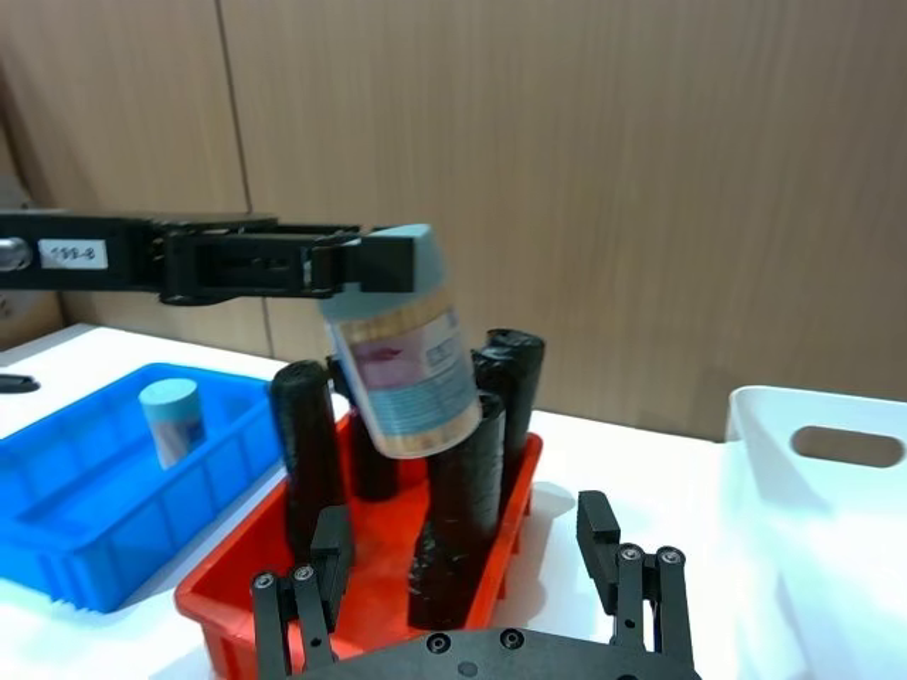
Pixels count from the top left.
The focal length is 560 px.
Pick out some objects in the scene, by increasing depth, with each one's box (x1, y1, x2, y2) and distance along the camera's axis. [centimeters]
1. red plastic basket: [176, 419, 543, 680], 34.1 cm
2. black cylinder: [408, 392, 503, 630], 35.0 cm
3. black cylinder: [269, 361, 346, 564], 35.9 cm
4. black cylinder: [473, 329, 546, 506], 41.1 cm
5. white plastic bin: [723, 387, 907, 680], 44.1 cm
6. black cylinder: [327, 356, 398, 502], 48.4 cm
7. blue plastic tray: [0, 364, 279, 612], 48.9 cm

